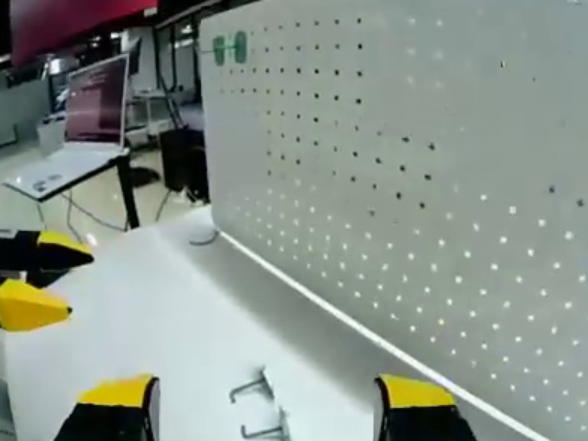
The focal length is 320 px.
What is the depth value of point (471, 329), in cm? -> Point (471, 329) sits about 25 cm away.
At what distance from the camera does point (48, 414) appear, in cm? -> 21 cm from the camera.
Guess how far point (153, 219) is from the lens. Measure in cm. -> Maybe 229 cm.
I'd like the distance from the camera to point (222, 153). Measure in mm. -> Roughly 469 mm from the viewpoint.
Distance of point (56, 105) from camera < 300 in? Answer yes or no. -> yes
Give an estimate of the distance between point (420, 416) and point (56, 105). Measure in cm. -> Best guess: 524 cm.
